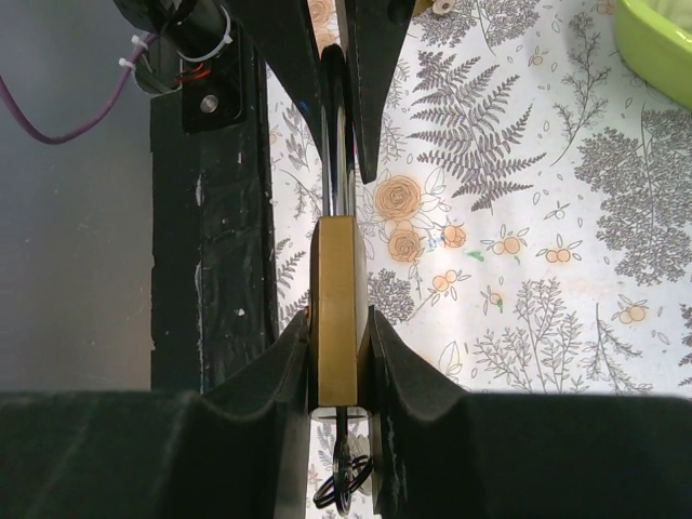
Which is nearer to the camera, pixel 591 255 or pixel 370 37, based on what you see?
pixel 370 37

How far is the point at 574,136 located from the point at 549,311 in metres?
0.136

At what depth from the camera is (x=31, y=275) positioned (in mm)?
463

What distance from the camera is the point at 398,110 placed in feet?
1.214

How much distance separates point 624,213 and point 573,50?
0.140 meters

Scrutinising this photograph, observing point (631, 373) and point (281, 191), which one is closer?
point (631, 373)

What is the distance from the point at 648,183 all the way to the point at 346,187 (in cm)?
29.0

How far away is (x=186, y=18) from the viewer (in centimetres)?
38.5

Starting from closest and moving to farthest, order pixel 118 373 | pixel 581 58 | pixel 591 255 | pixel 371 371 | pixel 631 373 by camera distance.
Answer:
pixel 371 371
pixel 631 373
pixel 591 255
pixel 581 58
pixel 118 373

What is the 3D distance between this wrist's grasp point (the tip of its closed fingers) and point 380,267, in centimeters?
20.2

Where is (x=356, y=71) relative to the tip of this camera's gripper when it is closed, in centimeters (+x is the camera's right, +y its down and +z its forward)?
(0.4, -7.9, -1.7)

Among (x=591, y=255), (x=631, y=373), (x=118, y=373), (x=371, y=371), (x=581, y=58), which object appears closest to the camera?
(x=371, y=371)

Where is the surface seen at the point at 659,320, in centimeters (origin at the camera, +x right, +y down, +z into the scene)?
(21.2, 3.8, 28.5)

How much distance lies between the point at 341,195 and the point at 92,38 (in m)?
0.560

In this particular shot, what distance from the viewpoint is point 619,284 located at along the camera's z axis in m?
0.296

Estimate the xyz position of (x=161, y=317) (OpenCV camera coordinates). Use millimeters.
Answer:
(-175, 50, 400)

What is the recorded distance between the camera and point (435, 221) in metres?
0.343

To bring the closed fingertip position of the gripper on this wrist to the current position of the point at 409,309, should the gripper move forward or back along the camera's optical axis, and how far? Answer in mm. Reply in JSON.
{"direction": "forward", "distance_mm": 186}

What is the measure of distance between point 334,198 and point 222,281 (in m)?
0.301

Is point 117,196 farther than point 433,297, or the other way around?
point 117,196

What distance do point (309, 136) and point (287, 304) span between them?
0.155 m

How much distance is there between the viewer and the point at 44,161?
49.1cm

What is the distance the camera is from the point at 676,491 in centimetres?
3.0

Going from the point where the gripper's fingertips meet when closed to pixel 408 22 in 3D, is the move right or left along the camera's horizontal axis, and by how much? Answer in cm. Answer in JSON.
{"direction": "right", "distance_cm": 1.9}

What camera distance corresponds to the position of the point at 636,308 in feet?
0.953

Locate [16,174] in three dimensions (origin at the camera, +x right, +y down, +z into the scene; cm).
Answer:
(-39.3, -10.7, 50.0)

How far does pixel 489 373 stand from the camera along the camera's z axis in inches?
12.20
